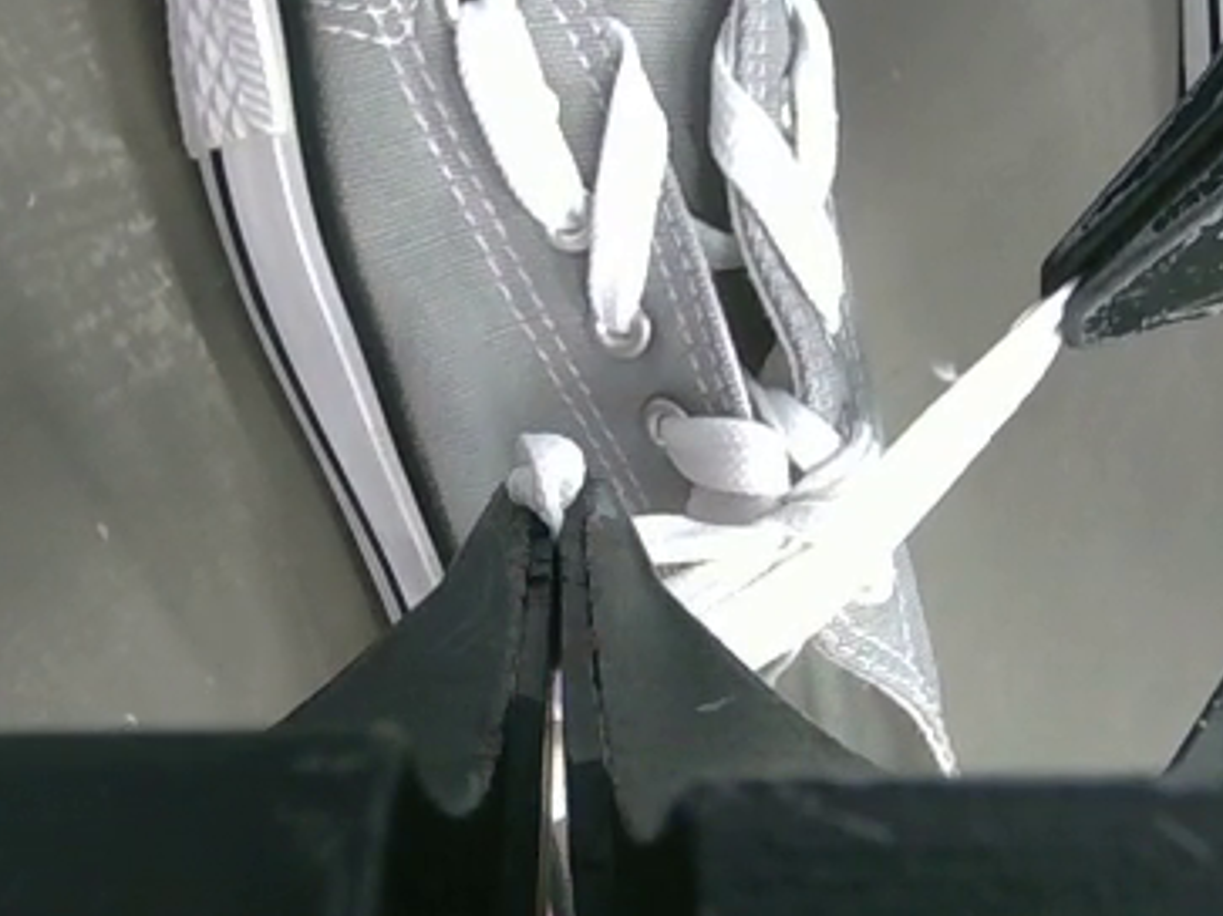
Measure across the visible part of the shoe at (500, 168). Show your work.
Real size ≈ 8.7 cm
Opposite edges: (217, 216), (835, 113)
Apparent size = √((835 − 217)² + (216 − 113)²) = 627 px
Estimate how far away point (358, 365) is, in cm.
17.9
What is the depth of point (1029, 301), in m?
0.330
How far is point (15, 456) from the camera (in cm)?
17.2
